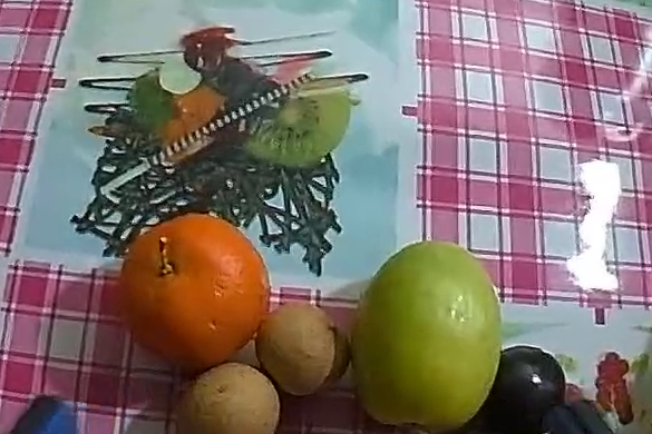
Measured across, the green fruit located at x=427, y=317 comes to 4 cm.
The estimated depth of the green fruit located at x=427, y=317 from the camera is 16 cm.
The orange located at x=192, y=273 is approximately 4 cm in width.
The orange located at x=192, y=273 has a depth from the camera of 16 cm.
